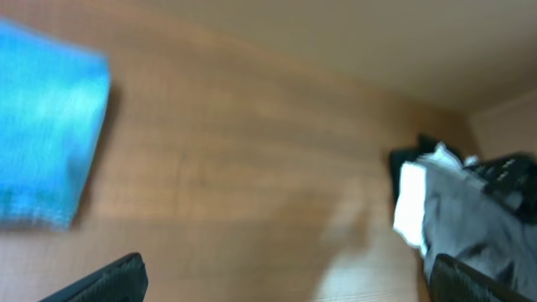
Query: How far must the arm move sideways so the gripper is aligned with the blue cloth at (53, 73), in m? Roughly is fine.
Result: 0.29 meters to the left
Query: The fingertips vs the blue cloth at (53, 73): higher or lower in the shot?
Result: Lower
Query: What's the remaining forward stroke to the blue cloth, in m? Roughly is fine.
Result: 0.30 meters
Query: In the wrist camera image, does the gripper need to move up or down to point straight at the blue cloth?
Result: Up
